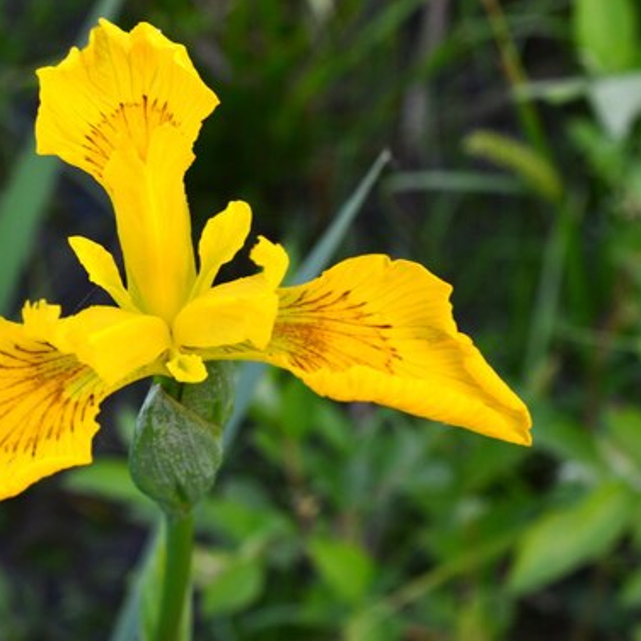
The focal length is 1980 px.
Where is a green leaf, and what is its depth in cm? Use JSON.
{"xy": [340, 224], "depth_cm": 32.4}
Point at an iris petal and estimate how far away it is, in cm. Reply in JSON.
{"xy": [391, 348], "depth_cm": 26.9}
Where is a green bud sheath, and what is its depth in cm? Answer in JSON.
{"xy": [181, 440], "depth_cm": 26.5}
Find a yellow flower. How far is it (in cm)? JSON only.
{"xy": [166, 307], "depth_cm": 27.8}
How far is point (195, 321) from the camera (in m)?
0.268
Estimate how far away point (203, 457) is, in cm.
26.6
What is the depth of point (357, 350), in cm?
27.0
